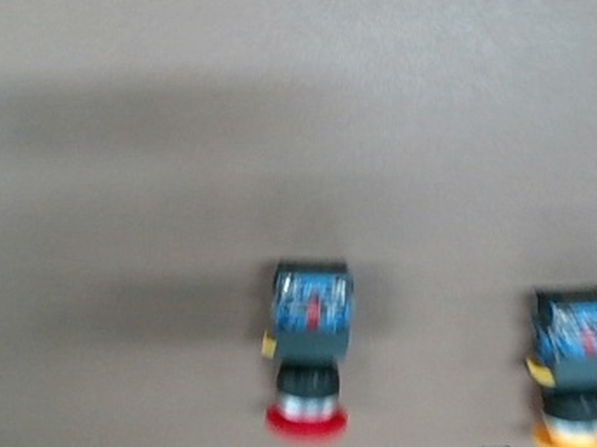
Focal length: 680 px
Q1. I need to know: is the surface at <496, 409> over 600 mm from the camera?
A1. No

Q2. The surface at <143, 167> and the surface at <230, 185>: distance in mm? Digits only.
A2. 40

Q3. Estimate the camera's range to the surface at <364, 289>. Measure in mm. Digits only.
A3. 318

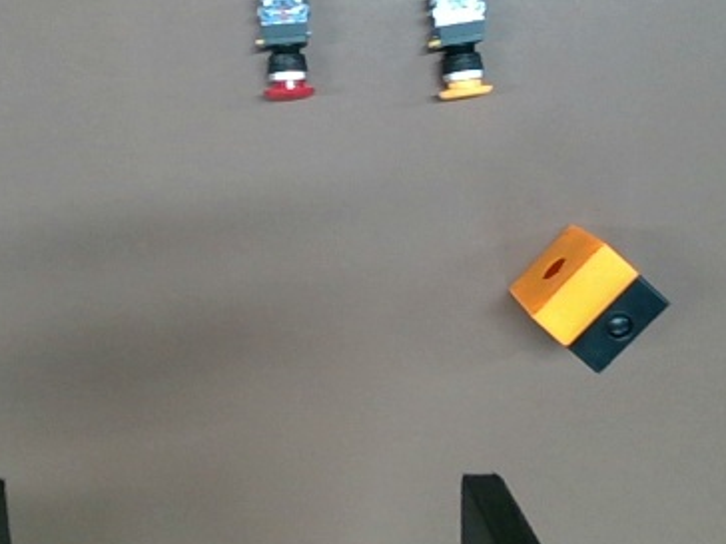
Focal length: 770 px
Q4. I need to know: is the surface at <342, 535> over 1200 mm from the camera?
A4. No

Q5. The surface at <142, 68> and the surface at <74, 511>: distance in mm? Digits only.
A5. 382

Q6. Estimate the camera's range to the surface at <621, 541>. Measure in mm. Digits only.
A6. 689

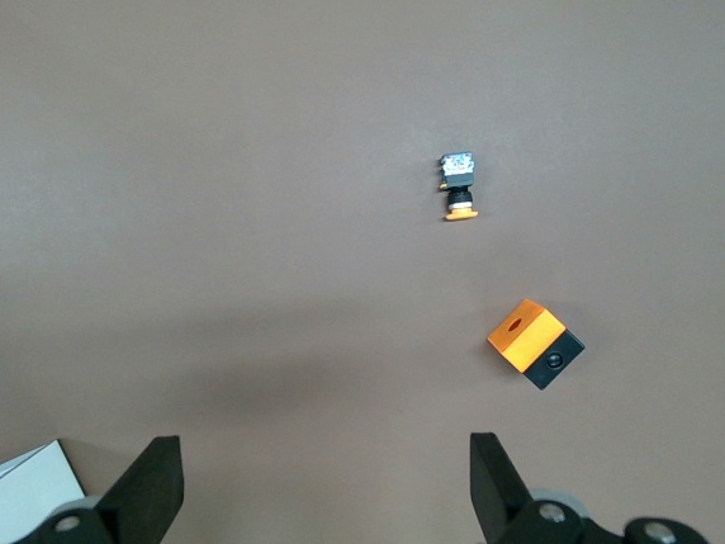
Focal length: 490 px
Q7. I need to know: is the surface at <612, 0> over 300 mm from the camera?
A7. Yes

Q8. The surface at <366, 339> and the surface at <161, 226>: distance in mm? Digits only.
A8. 299

Q9. Estimate the camera's range to the surface at <161, 226>. Measure in mm. Digits only.
A9. 621

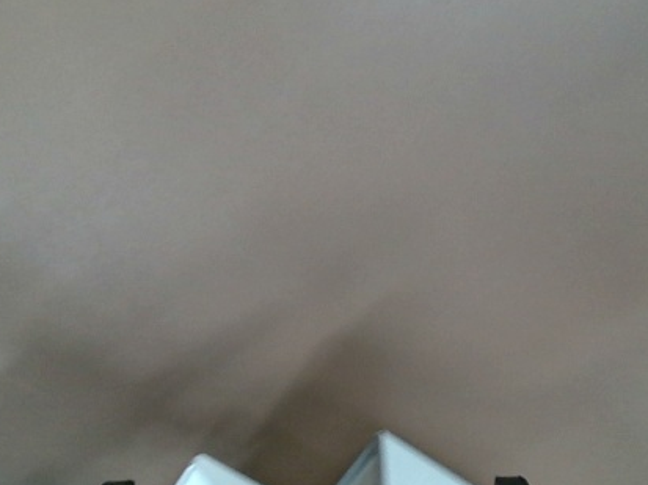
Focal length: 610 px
Q10. I need to know: is the surface at <600, 418> over 400 mm from the camera?
A10. Yes

Q11. The surface at <468, 317> and the surface at <185, 132>: distance in mm? Digits only.
A11. 277

Q12. Estimate the camera's range to the surface at <167, 93>. Measure in mm. Digits only.
A12. 480

